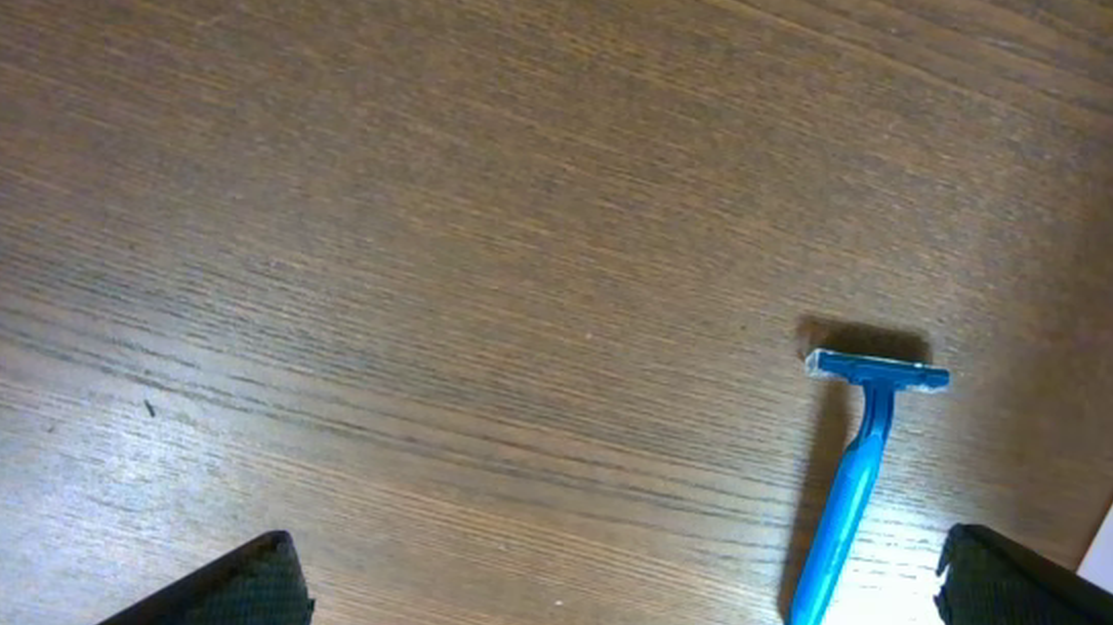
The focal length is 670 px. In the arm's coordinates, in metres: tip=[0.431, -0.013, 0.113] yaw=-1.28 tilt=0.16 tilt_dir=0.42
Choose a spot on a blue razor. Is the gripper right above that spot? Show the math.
Blue razor: at (882, 376)
Going straight down, the gripper lands at: (637, 322)
Offset right in the picture ≈ 0.075 m
Offset up in the picture ≈ -0.013 m
Picture right, in the arm's axes = (cos(yaw), sin(yaw)) = (cos(-1.28), sin(-1.28)) = (0.287, -0.958)
Picture up, in the arm's axes = (-sin(yaw), cos(yaw)) = (0.958, 0.287)
Move = offset right × picture right + offset up × picture up = 0.075 × (0.287, -0.958) + (-0.013) × (0.958, 0.287) = (0.009, -0.076) m
Goal = tip + move = (0.431, -0.013) + (0.009, -0.076) = (0.440, -0.089) m
Length of the move = √(0.009² + (-0.076)²) = 0.077 m
Lined up (within 0.02 m)? 0.077 ≥ 0.02, so no
